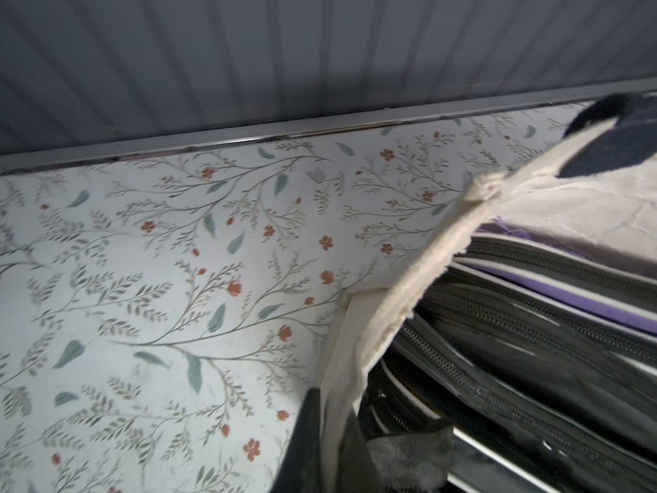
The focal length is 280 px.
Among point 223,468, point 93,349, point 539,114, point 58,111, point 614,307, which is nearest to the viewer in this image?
point 614,307

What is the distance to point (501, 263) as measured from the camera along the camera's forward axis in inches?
6.30

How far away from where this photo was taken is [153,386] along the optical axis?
11.03 inches

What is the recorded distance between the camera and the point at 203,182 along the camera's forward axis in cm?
35.0

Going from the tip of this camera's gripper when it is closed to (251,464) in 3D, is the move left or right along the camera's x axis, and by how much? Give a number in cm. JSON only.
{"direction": "left", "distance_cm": 7.4}

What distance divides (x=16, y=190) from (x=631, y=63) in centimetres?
88.6

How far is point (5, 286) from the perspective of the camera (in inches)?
11.71

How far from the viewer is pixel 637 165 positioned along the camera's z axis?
0.132m

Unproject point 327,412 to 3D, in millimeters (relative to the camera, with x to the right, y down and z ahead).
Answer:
(0, 46, 81)

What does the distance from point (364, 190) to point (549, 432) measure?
279 mm

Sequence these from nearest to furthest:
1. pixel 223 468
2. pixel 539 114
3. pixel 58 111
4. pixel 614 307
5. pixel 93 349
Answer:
pixel 614 307 → pixel 223 468 → pixel 93 349 → pixel 58 111 → pixel 539 114

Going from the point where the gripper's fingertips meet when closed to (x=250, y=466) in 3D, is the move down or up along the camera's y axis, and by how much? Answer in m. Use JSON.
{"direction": "down", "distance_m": 0.149}

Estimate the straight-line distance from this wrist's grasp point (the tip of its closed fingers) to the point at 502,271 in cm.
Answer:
12.6

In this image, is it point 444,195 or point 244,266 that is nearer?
point 244,266

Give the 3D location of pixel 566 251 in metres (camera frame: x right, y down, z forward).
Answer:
(0.135, 0.002, 0.159)

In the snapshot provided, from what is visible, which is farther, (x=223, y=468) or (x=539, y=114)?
(x=539, y=114)

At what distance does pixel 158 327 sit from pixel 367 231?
25.8 centimetres

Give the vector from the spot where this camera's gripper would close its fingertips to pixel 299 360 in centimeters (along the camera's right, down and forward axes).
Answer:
(-3.0, 6.4, 20.2)

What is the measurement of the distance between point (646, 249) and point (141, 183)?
1.501 feet

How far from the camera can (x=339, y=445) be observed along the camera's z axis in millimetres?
70

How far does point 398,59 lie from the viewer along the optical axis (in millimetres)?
352

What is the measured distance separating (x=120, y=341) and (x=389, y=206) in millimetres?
338

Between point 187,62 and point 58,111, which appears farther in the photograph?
point 58,111

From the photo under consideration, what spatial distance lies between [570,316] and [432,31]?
1.063 feet

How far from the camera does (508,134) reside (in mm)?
405

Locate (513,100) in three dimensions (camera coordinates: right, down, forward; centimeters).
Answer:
(29.0, -21.6, 43.9)

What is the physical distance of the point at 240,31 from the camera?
0.933 ft
